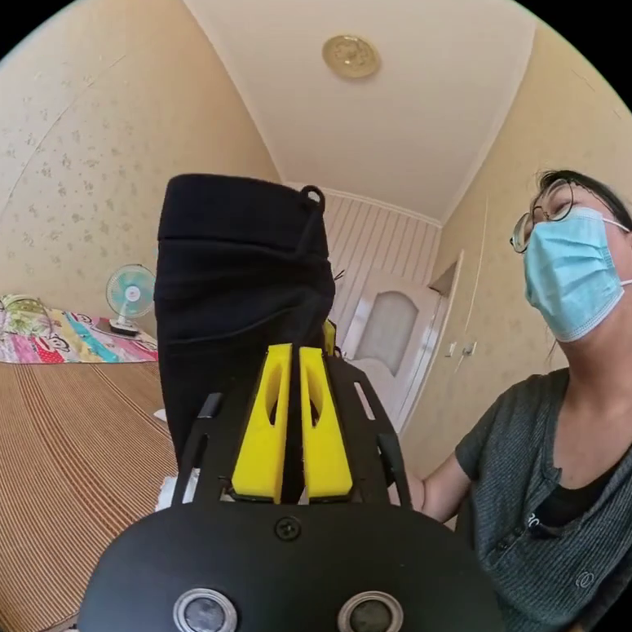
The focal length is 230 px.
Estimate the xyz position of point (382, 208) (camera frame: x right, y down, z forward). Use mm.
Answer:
(867, -1423, 2835)

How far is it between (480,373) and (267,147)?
3.014 meters

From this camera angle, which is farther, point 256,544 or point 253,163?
point 253,163

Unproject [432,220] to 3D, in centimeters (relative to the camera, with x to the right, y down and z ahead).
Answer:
(152.1, -128.1, 272.2)

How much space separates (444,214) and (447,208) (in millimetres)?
154

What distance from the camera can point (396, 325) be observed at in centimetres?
246.5

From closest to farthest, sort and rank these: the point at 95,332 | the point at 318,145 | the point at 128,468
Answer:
the point at 128,468
the point at 95,332
the point at 318,145

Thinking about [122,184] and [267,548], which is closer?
[267,548]

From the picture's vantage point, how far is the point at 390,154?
1996mm

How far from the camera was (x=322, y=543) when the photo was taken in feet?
0.118

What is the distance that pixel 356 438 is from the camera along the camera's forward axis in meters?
0.070

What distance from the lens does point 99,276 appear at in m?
1.164

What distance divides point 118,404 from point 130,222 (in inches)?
56.06

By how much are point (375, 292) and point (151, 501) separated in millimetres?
2582

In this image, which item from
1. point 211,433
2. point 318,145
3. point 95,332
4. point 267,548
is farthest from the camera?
point 318,145

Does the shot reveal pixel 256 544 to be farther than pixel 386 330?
No

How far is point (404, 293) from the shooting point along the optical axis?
2.537 meters

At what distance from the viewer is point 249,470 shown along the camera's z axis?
0.057 m

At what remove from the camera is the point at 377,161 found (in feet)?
7.106

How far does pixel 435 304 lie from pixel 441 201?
3.995 feet

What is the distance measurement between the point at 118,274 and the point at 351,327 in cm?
217.0

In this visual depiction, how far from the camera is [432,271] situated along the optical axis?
2.582m

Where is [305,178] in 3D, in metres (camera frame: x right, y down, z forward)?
(-0.115, -1.856, 2.840)
